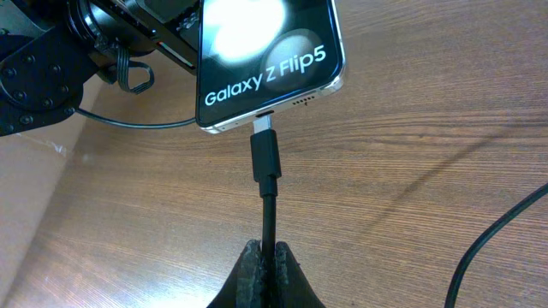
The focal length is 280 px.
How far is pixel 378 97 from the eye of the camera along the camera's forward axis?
12.92 inches

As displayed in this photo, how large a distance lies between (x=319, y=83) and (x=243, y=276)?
0.067 m

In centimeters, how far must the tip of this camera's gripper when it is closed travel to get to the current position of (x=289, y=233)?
23.4

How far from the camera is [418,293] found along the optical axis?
0.779ft

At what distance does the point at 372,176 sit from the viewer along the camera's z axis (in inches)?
11.67

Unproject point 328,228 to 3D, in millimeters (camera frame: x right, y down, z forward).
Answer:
(61, 81, 300)

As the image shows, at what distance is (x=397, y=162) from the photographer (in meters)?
0.288

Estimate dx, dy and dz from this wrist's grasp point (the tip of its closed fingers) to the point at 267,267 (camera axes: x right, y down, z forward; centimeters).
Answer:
(-0.1, -0.1, -1.4)

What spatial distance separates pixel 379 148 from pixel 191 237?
0.919ft

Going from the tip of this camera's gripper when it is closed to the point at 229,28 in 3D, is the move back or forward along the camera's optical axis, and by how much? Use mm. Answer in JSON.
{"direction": "forward", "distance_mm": 34}

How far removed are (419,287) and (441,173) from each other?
10.6 centimetres

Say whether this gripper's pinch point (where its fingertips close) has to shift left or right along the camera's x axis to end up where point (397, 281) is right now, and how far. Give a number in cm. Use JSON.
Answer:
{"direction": "right", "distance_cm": 11.4}

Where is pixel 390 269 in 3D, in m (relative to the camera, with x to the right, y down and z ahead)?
(0.109, 0.107, 0.255)

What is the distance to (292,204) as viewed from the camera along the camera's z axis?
0.334 meters

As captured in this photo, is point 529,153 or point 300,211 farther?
point 300,211

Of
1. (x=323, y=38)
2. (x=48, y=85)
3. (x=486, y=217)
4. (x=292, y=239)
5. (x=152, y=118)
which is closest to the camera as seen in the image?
(x=323, y=38)

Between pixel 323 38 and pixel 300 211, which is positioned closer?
pixel 323 38

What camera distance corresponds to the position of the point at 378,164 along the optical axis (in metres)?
0.298

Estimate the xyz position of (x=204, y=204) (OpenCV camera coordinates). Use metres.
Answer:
(-0.099, 0.076, 0.407)

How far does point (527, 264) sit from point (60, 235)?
0.759 meters

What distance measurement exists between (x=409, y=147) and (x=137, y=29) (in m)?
0.266

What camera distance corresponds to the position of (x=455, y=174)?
25.7 centimetres

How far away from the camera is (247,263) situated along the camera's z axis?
7.5 cm

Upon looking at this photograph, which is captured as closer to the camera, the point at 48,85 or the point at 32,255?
the point at 48,85

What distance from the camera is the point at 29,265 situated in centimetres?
61.3

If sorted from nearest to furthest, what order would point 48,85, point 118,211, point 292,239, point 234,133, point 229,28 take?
1. point 229,28
2. point 48,85
3. point 292,239
4. point 234,133
5. point 118,211

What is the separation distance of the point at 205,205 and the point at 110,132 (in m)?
0.399
